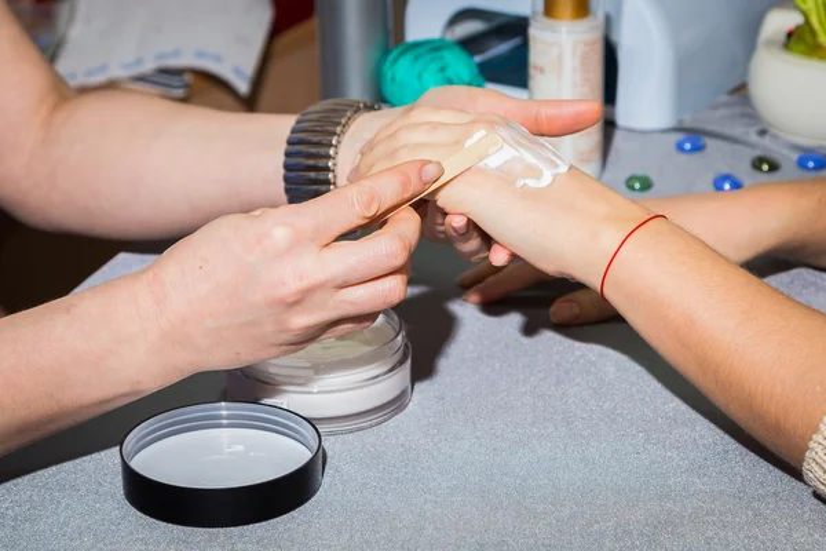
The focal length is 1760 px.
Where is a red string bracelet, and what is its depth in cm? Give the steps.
Pixel: (620, 248)
Edges: (599, 295), (653, 215)
Apparent size = sqrt((653 - 599)^2 + (295 - 215)^2) = 97 px
Real size ≈ 4.6 cm
Distance from the camera = focal length * real size / apparent size = 1760 * 4.6 / 97 = 83.5 cm
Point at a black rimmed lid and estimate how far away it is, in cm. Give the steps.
Pixel: (222, 464)
Edges: (121, 471), (322, 458)
Apparent size = sqrt((322 - 121)^2 + (471 - 458)^2) = 201 px
Real size ≈ 9.0 cm
Distance from the camera = focal length * real size / apparent size = 1760 * 9.0 / 201 = 78.8 cm
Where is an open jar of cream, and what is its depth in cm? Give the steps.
Pixel: (336, 379)
Edges: (227, 397), (409, 367)
Apparent size = sqrt((409 - 227)^2 + (397 - 367)^2) = 184 px
Real size ≈ 8.7 cm
Distance from the camera = focal length * real size / apparent size = 1760 * 8.7 / 184 = 83.2 cm
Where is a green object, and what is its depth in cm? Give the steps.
Pixel: (426, 69)
Edges: (379, 77), (474, 61)
Apparent size = sqrt((474 - 379)^2 + (77 - 61)^2) = 96 px
Real size ≈ 6.2 cm
Distance from the camera = focal length * real size / apparent size = 1760 * 6.2 / 96 = 113.7 cm
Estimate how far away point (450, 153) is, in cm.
88.3
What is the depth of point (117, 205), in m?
0.995
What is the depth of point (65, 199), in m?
0.999
